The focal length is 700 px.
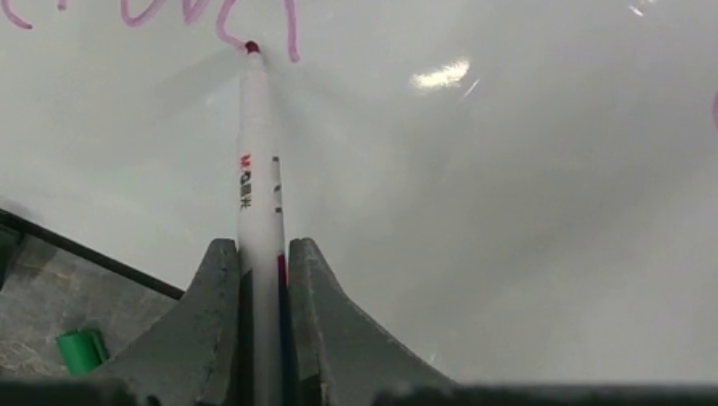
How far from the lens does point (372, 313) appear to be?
249 mm

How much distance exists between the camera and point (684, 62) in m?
0.177

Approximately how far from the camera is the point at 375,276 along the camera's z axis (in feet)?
0.777

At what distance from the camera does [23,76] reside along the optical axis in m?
0.202

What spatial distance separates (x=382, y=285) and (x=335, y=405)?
17.2cm

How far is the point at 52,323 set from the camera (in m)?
0.267

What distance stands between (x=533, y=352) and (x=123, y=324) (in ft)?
0.514

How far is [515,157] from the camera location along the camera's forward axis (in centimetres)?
20.0

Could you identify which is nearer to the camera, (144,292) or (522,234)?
(522,234)

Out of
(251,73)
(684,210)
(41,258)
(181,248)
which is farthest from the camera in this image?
(41,258)

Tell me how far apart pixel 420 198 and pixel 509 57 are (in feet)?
0.172

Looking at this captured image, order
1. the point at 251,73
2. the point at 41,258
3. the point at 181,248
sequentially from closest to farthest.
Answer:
the point at 251,73 → the point at 181,248 → the point at 41,258

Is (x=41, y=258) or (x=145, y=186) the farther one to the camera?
(x=41, y=258)

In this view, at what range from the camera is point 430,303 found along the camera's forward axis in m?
0.242

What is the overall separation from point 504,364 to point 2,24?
201 millimetres

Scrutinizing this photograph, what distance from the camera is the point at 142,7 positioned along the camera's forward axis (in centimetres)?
18.3

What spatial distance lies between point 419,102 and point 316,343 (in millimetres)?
113

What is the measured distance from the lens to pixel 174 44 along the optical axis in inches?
7.43

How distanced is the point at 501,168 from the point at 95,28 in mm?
122

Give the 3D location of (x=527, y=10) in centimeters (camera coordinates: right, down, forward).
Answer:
(4.0, -4.7, 17.3)

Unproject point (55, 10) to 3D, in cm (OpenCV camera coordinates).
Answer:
(-8.6, -5.4, 18.6)

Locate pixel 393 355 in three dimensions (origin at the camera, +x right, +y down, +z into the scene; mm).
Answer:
(4, 19, 89)

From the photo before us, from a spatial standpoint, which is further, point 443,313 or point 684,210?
point 443,313
